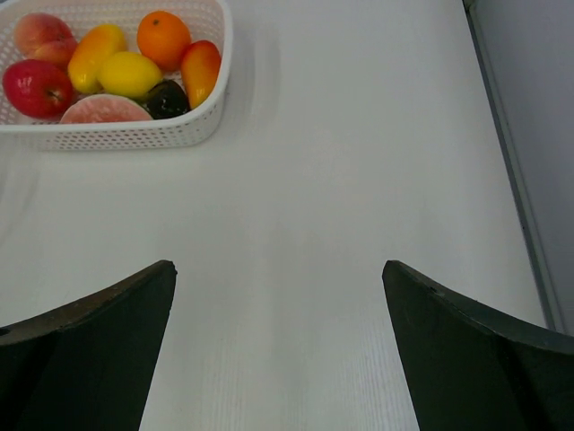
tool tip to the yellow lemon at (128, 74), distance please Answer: 0.448 m
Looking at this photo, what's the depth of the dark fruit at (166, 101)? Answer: 0.467 m
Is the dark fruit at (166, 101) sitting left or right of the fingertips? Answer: left
